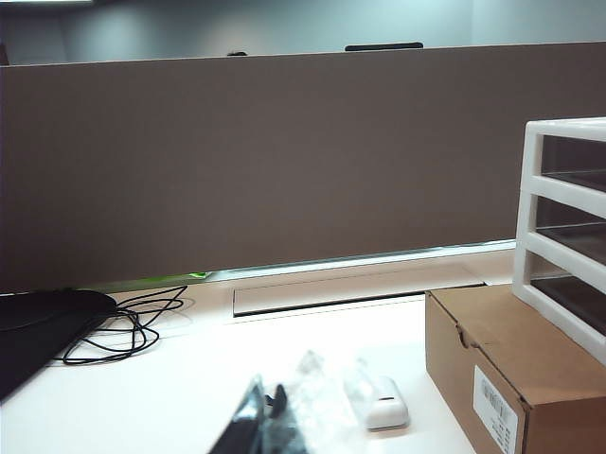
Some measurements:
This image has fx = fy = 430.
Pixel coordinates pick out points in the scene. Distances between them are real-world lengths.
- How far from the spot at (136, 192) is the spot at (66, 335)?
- 0.229 m
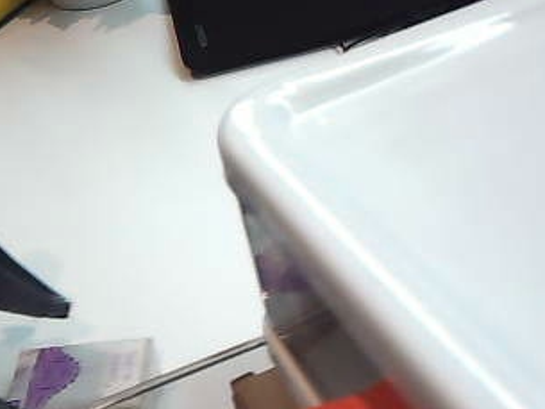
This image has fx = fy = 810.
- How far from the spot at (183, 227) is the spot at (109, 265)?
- 0.058 m
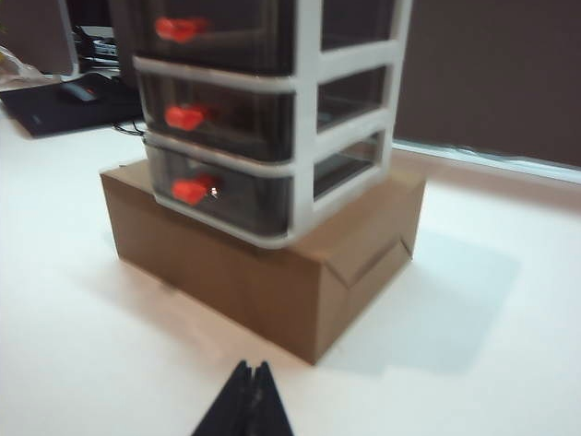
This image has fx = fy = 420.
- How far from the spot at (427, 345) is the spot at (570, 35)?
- 0.457 m
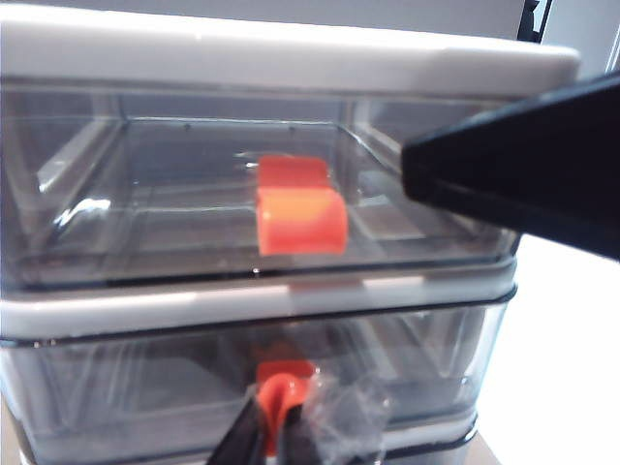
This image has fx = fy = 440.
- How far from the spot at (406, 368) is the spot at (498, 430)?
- 0.227 m
